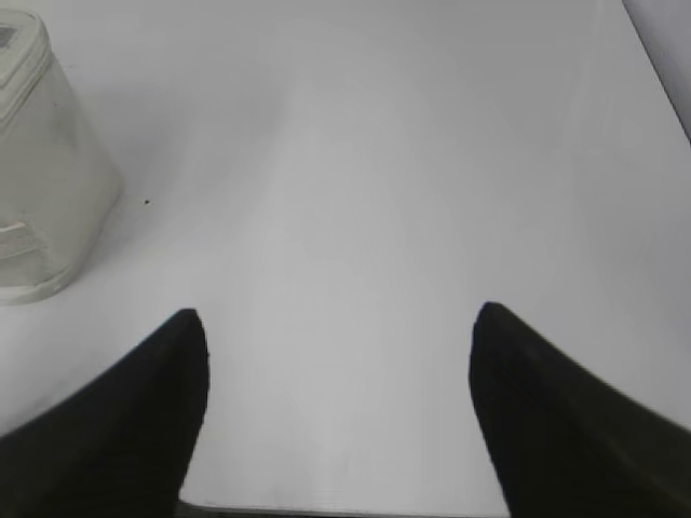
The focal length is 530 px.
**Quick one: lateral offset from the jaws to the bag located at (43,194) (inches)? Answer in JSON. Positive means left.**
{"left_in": 7.1}

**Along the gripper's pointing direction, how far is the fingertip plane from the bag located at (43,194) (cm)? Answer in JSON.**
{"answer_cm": 21.9}

